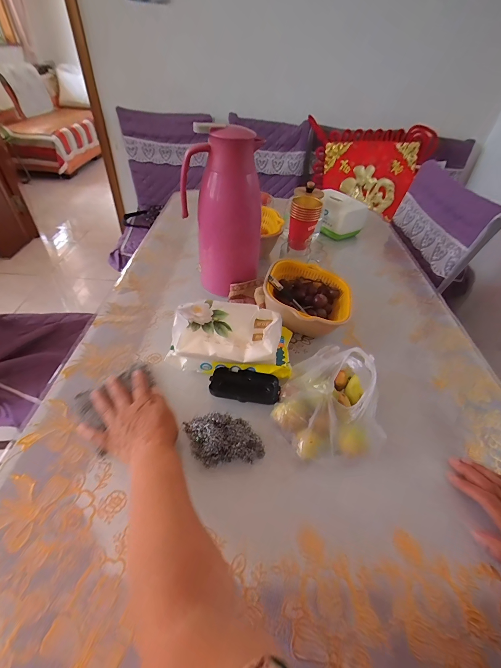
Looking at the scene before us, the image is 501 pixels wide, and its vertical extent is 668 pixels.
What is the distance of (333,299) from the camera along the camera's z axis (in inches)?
24.70

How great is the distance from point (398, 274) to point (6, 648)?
967 mm

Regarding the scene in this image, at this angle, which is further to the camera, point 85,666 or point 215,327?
point 215,327

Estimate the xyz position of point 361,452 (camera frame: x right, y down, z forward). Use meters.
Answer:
(0.144, 0.153, 0.376)

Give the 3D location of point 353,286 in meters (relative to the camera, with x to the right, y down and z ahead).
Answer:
(0.265, -0.123, 0.747)

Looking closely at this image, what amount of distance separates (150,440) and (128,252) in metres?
1.18

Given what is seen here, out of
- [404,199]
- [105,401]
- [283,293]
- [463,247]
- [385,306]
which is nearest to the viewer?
[105,401]

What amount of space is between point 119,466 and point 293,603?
10.13 inches

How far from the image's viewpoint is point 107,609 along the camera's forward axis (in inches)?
11.38

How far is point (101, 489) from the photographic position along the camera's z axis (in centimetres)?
36.7

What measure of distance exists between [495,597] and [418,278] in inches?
27.77

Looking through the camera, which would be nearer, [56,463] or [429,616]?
[429,616]

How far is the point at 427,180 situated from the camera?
96.1 cm

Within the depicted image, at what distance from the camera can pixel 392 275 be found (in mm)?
809

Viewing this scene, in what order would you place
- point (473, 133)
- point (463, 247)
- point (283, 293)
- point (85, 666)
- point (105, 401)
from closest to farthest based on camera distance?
point (85, 666) < point (105, 401) < point (283, 293) < point (463, 247) < point (473, 133)

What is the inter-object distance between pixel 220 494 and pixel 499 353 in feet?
5.19

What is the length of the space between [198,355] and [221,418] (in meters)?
0.11

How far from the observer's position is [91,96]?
1.35 metres

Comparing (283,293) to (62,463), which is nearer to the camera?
(62,463)

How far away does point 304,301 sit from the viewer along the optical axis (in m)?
0.59

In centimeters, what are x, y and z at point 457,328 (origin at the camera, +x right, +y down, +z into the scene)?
(46.5, -1.2, 65.1)

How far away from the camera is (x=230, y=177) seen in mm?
522

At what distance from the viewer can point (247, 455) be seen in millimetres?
373
